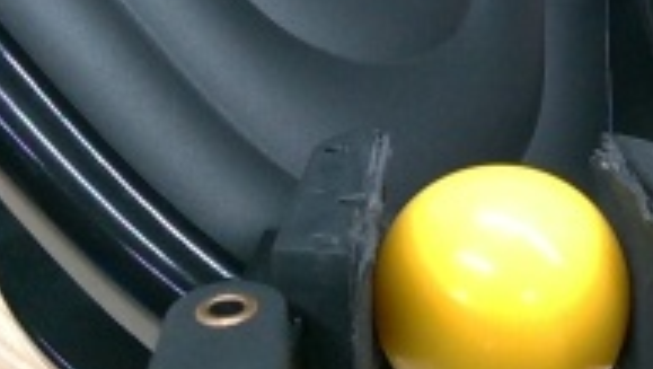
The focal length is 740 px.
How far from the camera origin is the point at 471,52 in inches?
6.17

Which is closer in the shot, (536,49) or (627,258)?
(627,258)

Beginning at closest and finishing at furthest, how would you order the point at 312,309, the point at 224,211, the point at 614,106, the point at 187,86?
the point at 312,309 → the point at 224,211 → the point at 187,86 → the point at 614,106

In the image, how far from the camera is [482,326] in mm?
79

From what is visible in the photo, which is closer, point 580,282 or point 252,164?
point 580,282

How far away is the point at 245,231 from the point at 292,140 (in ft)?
0.087

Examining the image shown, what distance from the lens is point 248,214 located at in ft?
0.331

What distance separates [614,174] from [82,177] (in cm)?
7.0

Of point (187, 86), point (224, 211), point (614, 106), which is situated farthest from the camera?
point (614, 106)

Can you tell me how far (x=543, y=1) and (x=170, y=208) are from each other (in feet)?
0.366

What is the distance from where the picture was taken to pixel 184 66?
0.127 m

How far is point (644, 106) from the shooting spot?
0.493ft

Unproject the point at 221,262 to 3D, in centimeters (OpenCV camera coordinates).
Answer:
(-1.2, 0.9, 9.3)

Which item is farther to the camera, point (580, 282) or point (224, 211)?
point (224, 211)

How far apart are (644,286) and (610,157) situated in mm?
20

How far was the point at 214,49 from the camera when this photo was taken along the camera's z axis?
13.1 cm

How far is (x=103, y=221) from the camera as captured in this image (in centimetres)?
9.2

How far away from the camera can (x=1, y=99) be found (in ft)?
0.366

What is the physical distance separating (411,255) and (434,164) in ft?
0.179

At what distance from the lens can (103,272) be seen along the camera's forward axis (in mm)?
92

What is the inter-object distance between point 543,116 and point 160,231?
0.095 meters

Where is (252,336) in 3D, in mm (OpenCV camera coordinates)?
(-6, 13, 68)

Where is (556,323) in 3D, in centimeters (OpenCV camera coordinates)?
(2.5, 1.5, 7.8)
